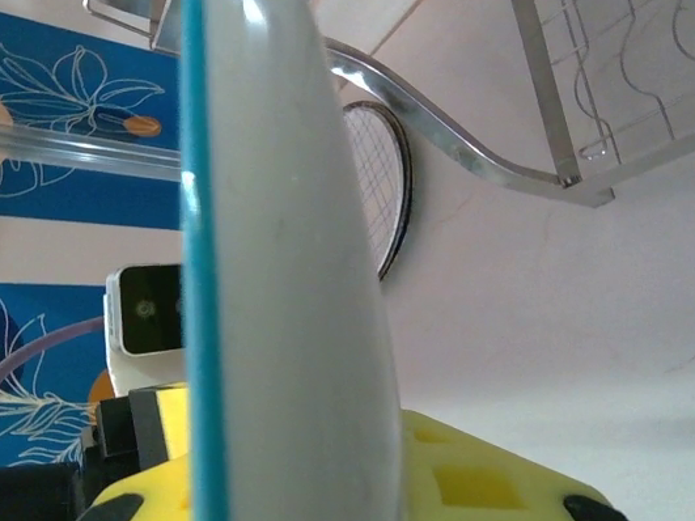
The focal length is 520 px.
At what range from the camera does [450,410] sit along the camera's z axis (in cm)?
55.9

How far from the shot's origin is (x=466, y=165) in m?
0.353

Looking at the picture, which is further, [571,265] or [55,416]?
[55,416]

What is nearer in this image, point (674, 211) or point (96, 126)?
point (674, 211)

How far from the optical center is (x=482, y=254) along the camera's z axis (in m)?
0.534

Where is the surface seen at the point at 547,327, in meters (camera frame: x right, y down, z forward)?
(0.180, 0.060, 0.461)

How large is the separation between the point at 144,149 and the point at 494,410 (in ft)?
2.415

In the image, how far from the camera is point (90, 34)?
65.2 cm

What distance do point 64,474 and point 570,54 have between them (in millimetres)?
460

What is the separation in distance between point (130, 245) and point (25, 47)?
1.108 feet

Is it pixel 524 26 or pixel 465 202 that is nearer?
pixel 524 26

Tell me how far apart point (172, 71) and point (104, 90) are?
114 mm

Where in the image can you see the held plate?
(289, 292)

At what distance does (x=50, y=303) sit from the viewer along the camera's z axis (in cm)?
79.0

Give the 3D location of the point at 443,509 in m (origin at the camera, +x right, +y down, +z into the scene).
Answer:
(0.011, 0.029, 0.061)

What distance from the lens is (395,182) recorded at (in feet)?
2.004

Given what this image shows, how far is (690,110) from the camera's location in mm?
336

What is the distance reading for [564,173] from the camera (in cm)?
38.6
